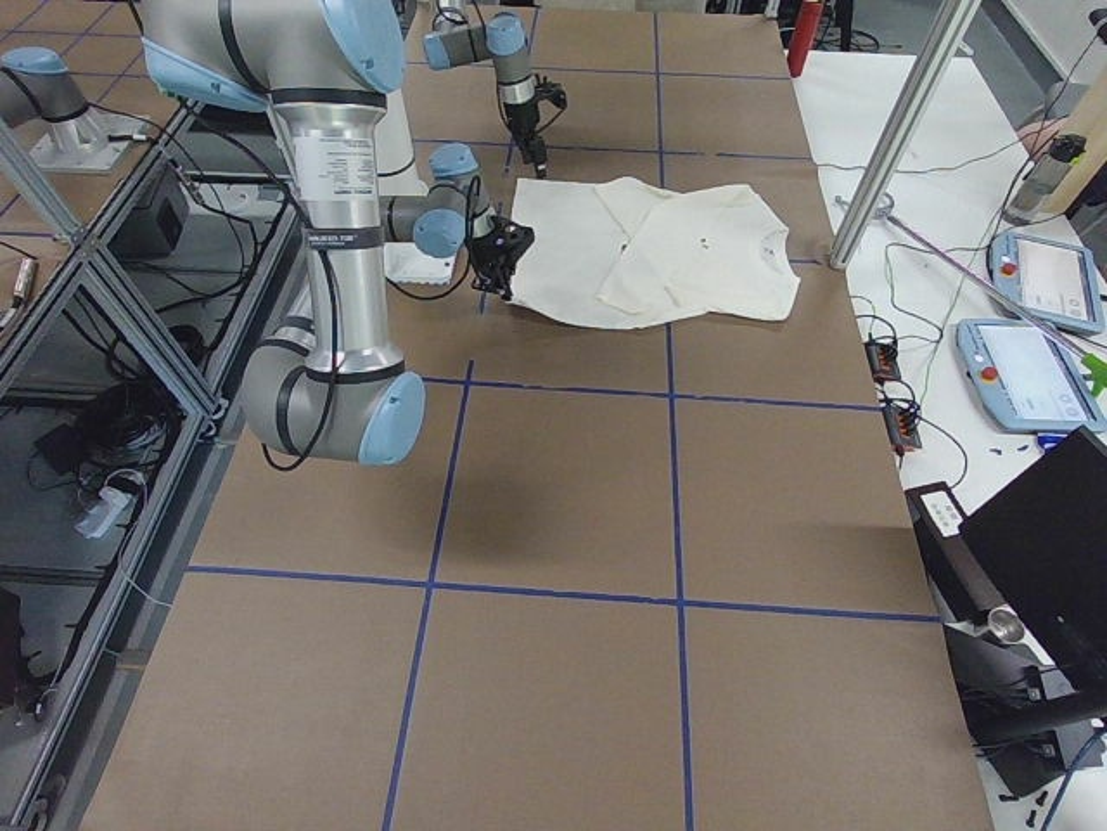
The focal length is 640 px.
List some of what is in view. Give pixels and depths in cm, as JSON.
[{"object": "aluminium frame post", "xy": [948, 32], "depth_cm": 102.5}, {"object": "red fire extinguisher", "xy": [799, 51], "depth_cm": 206.1}]
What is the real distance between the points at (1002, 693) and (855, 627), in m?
0.250
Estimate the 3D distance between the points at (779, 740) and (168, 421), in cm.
197.1
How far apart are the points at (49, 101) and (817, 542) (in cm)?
202.9
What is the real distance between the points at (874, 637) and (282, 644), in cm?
90.0
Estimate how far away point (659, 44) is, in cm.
204.0
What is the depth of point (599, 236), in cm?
149.5
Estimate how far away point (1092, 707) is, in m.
0.790
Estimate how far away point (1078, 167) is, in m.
1.586
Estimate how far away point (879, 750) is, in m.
0.887
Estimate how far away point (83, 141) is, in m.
1.699
